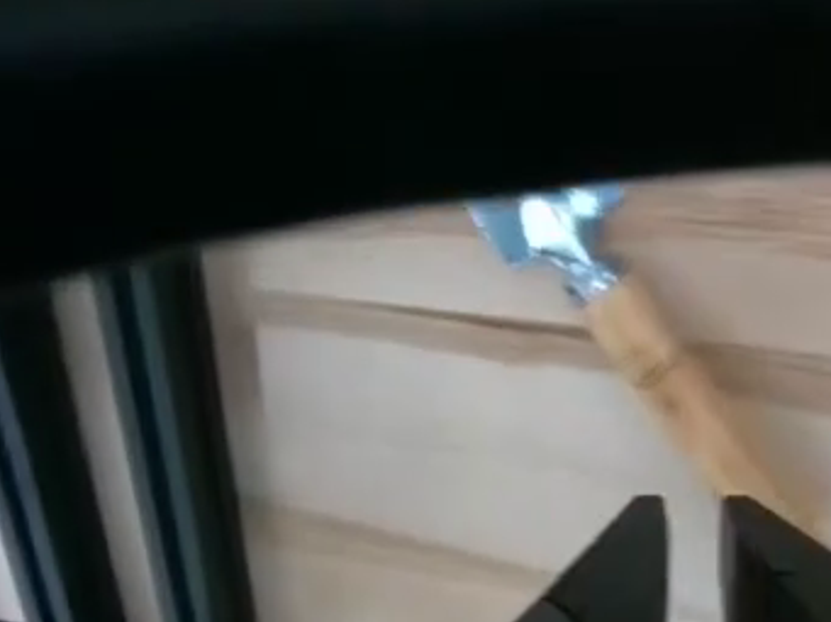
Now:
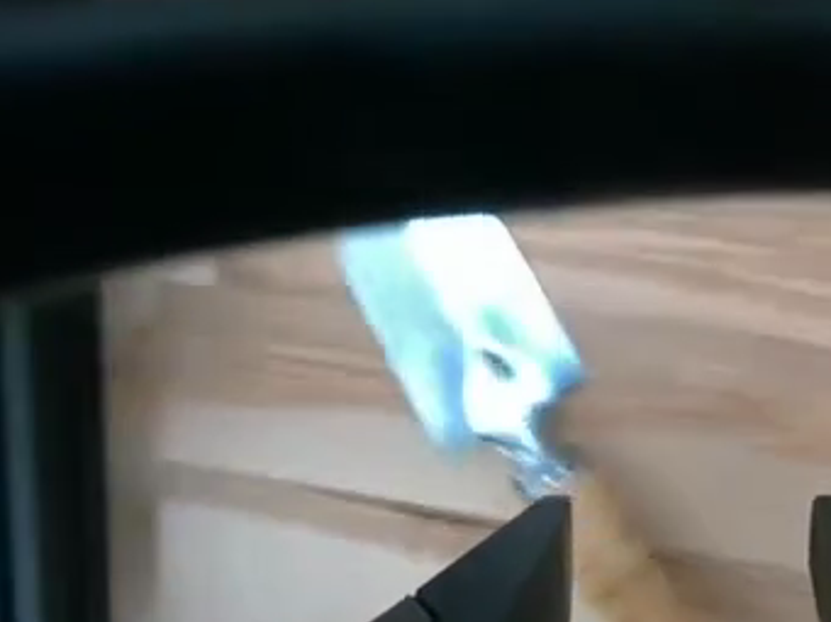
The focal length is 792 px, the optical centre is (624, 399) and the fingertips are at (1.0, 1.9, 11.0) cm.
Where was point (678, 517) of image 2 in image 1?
[711, 314]
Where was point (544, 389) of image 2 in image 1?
[591, 206]
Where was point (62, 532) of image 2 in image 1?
[178, 360]
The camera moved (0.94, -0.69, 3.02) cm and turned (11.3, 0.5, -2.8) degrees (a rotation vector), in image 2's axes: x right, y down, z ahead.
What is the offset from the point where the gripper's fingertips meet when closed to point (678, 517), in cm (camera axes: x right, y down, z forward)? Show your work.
Same point in image 1: (711, 314)
Lens distortion: small
With the camera's turn undone = (711, 314) rotated by (-11.3, -0.5, 2.8) degrees = (704, 475)
Disparity in y = 475 − 517 = -42 px
Pixels from centre = 475 − 399 = 76 px
Depth = (focal length × move down − pixels from centre × move ahead) ÷ disparity = (792 × (-0.69) − 76 × 3.02) ÷ (-42) = (-546.48 − 229.52) ÷ (-42) = -776 ÷ (-42) = 18.5 cm
Right of the camera = (x − centre x) × depth ÷ focal length = (678 − 624) × 18.5 ÷ 792 = 1.3 cm
Down from the camera = (y − centre y) × depth ÷ focal length = (517 − 399) × 18.5 ÷ 792 = 2.8 cm
Offset = (right, down, depth) − fingertips = (1.3, 2.8, 18.5) − (1.0, 1.9, 11.0) = (0.3, 0.9, 7.5) cm
Would the fingertips close on that exact spot? no
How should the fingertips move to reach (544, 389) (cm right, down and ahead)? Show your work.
Same point in image 1: (591, 206)
Lens distortion: small
With the camera's turn undone = (591, 206) rotated by (-11.3, -0.5, 2.8) degrees = (591, 364)
Disparity in x = 591 − 544 = 47 px
Pixels from centre = 591 − 624 = -33 px
Depth = (focal length × move right − pixels from centre × move ahead) ÷ disparity = (792 × 0.94 − (-33) × 3.02) ÷ 47 = (744.48 − (-99.66)) ÷ 47 = 844.14 ÷ 47 = 18.0 cm
Right of the camera = (x − centre x) × depth ÷ focal length = (544 − 624) × 18.0 ÷ 792 = -1.8 cm
Down from the camera = (y − centre y) × depth ÷ focal length = (389 − 399) × 18.0 ÷ 792 = -0.2 cm
Offset = (right, down, depth) − fingertips = (-1.8, -0.2, 18.0) − (1.0, 1.9, 11.0) = (-2.8, -2.1, 7.0) cm
Would the fingertips close on that exact spot? no
